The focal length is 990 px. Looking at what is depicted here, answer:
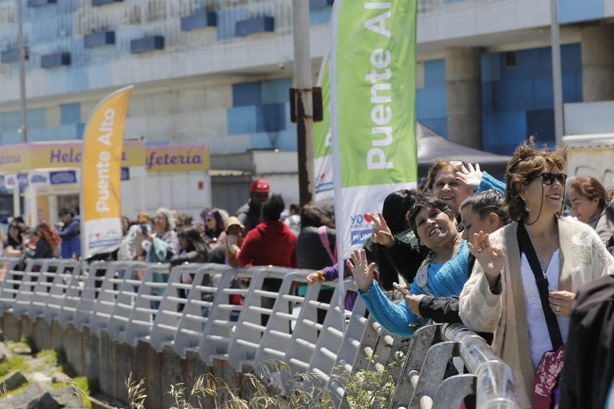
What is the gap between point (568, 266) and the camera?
400 cm

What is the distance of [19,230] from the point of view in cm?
2147

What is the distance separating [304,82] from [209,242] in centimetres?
272

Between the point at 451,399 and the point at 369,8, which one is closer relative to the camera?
the point at 451,399

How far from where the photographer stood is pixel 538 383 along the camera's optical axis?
393 cm

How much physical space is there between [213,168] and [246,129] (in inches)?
140

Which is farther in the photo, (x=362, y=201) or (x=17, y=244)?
(x=17, y=244)

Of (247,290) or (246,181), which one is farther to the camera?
(246,181)

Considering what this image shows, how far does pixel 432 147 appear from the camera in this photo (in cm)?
1747

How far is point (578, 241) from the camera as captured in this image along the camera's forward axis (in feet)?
13.3

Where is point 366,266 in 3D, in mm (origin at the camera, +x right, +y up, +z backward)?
(299, -312, -5012)

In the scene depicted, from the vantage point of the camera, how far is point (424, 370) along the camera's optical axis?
12.8 feet

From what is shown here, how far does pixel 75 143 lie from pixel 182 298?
20040 mm

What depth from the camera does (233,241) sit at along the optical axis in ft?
33.3

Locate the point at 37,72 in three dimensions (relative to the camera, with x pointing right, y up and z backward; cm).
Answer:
(-1387, 679, -5103)

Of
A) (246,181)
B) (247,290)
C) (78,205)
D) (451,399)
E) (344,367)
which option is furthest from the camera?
(246,181)

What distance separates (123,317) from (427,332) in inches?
384

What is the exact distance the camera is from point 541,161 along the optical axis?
4.20 metres

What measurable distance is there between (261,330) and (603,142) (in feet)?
30.2

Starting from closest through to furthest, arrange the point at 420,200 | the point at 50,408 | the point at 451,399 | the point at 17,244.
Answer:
the point at 451,399 → the point at 420,200 → the point at 50,408 → the point at 17,244

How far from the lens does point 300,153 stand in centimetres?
1184

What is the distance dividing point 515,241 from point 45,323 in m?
14.4

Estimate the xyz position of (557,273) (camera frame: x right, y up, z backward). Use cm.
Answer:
(102, -28, -402)
